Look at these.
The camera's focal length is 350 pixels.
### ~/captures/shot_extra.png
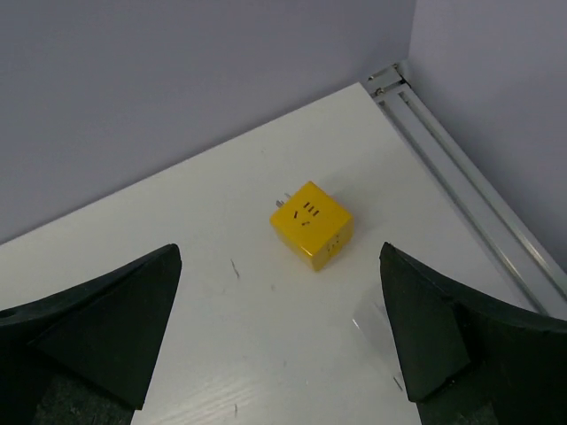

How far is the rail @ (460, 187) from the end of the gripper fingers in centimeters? 31.8 centimetres
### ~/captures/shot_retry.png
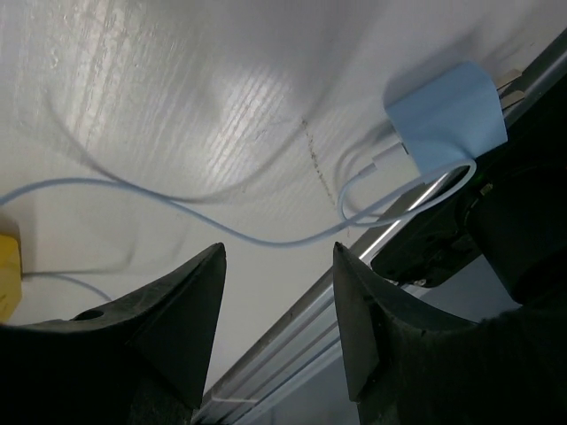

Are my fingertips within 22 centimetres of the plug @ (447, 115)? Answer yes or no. Yes
